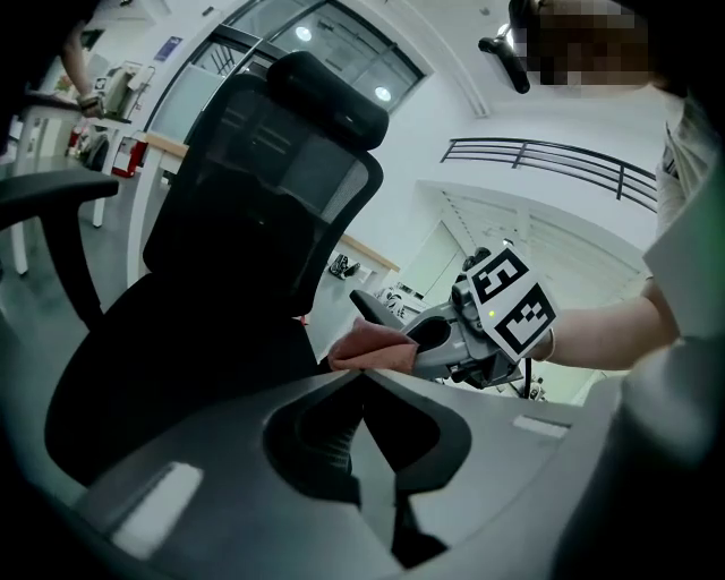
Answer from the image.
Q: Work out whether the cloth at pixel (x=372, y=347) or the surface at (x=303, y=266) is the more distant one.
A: The more distant is the surface at (x=303, y=266).
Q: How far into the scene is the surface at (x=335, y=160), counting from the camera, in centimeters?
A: Around 39.9 centimeters.
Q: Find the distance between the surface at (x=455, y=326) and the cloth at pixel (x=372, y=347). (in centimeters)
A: Straight line: 9.7 centimeters.
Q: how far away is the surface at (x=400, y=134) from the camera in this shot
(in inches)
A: The surface at (x=400, y=134) sits about 93.5 inches away.
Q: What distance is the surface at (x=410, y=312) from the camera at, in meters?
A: Around 4.039 meters.
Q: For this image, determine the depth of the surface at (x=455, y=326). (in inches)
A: About 7.0 inches from the camera.
